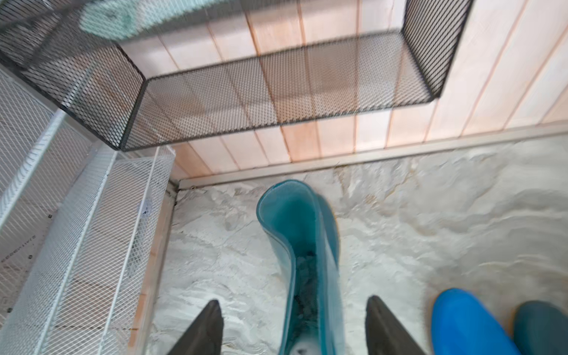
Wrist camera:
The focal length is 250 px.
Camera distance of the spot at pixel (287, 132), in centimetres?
46 centimetres
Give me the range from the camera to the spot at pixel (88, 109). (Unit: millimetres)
242 millimetres
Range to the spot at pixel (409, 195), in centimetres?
43 centimetres
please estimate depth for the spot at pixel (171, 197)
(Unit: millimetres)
539 millimetres
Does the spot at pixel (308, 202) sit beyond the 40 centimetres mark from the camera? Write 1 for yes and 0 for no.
0
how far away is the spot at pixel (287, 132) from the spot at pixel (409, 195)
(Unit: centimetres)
24 centimetres
